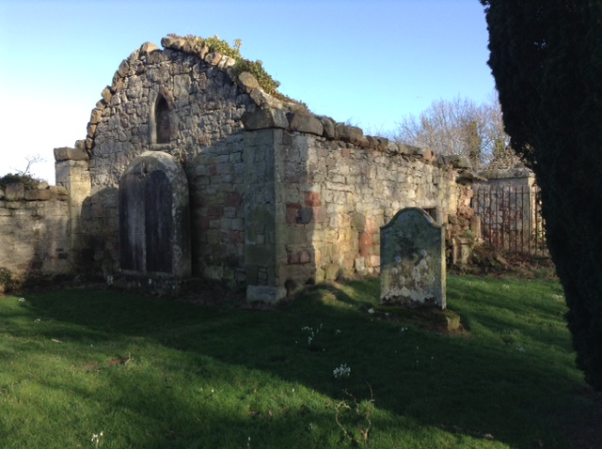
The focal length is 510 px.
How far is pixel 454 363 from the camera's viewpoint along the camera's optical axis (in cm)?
530

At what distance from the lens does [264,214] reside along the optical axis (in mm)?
7828

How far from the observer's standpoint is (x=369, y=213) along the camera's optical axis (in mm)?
10055

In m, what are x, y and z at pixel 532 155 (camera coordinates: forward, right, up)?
(4.63, 2.12, 0.63)

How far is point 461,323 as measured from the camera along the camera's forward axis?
276 inches

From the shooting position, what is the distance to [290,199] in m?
8.02

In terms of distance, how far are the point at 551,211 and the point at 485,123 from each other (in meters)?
27.0

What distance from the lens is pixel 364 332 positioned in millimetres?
6328

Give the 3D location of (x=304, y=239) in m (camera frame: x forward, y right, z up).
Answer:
(8.25, 0.05, -0.24)

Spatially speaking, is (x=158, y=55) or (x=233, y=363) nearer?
(x=233, y=363)

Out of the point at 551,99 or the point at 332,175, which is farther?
the point at 332,175

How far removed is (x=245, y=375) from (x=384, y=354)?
1.60 meters

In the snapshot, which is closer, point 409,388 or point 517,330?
point 409,388

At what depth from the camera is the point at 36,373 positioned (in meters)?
4.69

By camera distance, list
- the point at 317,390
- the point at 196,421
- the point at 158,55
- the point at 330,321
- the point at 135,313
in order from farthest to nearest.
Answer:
the point at 158,55, the point at 135,313, the point at 330,321, the point at 317,390, the point at 196,421

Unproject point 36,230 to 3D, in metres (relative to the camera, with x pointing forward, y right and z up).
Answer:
(10.94, -5.72, -0.13)

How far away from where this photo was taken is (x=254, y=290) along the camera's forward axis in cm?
796

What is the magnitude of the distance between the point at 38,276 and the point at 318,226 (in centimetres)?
647

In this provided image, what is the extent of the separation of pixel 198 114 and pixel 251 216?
255 cm

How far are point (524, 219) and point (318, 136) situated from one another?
754 centimetres

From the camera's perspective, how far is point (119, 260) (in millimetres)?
10633

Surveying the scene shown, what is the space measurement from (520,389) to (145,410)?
3.29 m

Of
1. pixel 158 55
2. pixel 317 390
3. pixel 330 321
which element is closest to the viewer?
pixel 317 390
